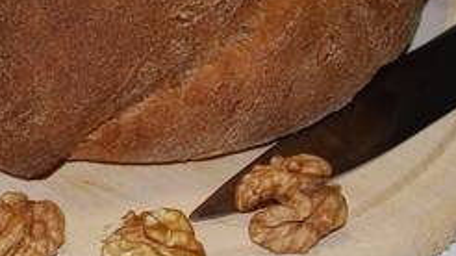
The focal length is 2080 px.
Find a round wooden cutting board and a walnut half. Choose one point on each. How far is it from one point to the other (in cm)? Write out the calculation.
Round wooden cutting board: pixel (86, 193), depth: about 57.2 cm
Walnut half: pixel (291, 203), depth: about 55.1 cm
Gap across the image: about 5.3 cm
Depth gap = 57.2 - 55.1 = 2.1 cm
Distance = sqrt(gap across the image^2 + depth gap^2) = sqrt(5.3^2 + 2.1^2) = 5.7 cm
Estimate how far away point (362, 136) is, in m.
0.577
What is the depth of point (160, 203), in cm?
56.8
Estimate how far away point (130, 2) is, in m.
0.554
